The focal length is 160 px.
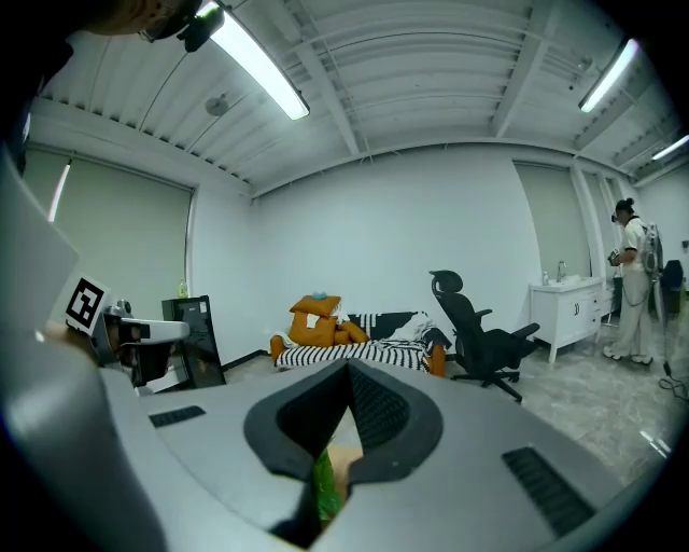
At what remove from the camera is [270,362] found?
2.081 meters

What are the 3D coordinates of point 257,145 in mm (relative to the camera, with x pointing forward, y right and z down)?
(1584, -1115, -1684)

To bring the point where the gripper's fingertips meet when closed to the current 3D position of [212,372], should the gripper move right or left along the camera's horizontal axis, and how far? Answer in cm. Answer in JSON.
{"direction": "left", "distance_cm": 134.4}

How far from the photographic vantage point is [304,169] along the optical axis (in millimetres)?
2241

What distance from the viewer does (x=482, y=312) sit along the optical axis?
1.226 meters

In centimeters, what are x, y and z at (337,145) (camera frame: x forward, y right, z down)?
(181.3, -10.8, -175.9)

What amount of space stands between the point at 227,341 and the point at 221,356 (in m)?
0.225

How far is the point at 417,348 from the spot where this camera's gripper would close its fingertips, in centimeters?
148.5

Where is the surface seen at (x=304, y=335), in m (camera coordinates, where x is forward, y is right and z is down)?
(1.683, -0.450, 0.631)

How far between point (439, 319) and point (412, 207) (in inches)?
52.90

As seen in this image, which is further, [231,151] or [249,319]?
[249,319]

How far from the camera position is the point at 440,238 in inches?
66.12

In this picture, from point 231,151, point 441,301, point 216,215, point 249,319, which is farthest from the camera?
point 249,319

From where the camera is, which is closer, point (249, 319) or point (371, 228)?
point (371, 228)

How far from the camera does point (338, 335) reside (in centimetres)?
173.1

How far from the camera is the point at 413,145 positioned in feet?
5.306

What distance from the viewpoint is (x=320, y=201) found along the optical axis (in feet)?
7.095

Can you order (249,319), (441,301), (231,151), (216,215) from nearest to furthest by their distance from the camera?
(441,301) < (231,151) < (216,215) < (249,319)

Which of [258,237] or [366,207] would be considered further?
[258,237]

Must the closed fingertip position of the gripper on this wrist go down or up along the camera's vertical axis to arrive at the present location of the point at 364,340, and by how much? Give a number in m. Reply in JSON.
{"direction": "down", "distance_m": 0.630}

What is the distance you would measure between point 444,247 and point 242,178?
10.173 ft

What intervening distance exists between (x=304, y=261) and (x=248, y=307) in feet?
3.783

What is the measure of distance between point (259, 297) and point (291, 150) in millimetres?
2235

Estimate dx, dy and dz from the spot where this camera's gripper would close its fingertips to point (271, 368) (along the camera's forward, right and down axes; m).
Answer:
(1.818, -0.987, 1.167)

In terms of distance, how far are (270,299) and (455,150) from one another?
3399 mm

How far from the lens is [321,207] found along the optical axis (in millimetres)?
2155

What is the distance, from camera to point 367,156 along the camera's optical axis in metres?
1.947
